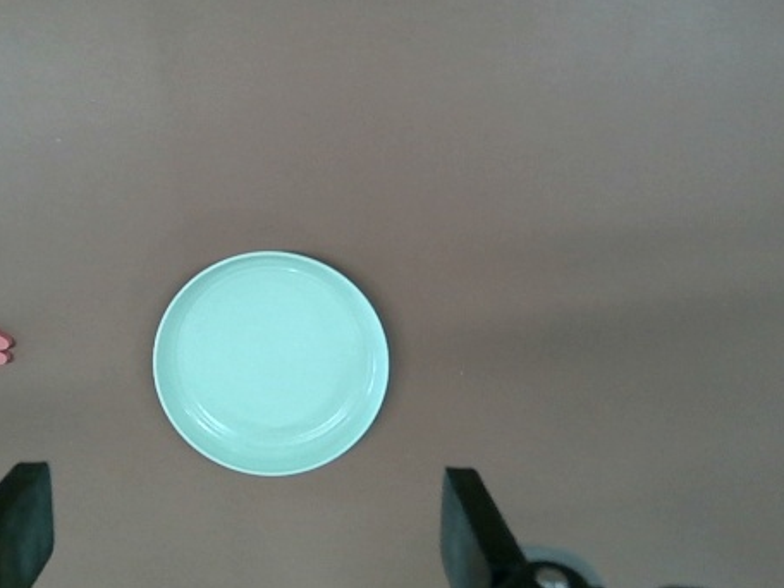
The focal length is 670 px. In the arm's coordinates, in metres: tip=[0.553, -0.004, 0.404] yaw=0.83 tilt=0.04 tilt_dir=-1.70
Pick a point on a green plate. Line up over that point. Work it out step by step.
Green plate: pixel (270, 363)
Going straight down, the gripper lands at: (296, 243)
Offset right in the image ≈ -0.023 m
Offset up in the image ≈ -0.105 m
Image right, in the arm's axes = (cos(yaw), sin(yaw)) = (cos(0.83), sin(0.83)) = (0.675, 0.738)
Image up, in the arm's axes = (-sin(yaw), cos(yaw)) = (-0.738, 0.675)
Move = offset right × image right + offset up × image up = -0.023 × (0.675, 0.738) + (-0.105) × (-0.738, 0.675) = (0.062, -0.088) m
Target = tip + move = (0.553, -0.004) + (0.062, -0.088) = (0.615, -0.092) m
Distance to move = √(0.062² + (-0.088)²) = 0.108 m
Lined up already (within 0.02 m)? 0.108 ≥ 0.02, so no
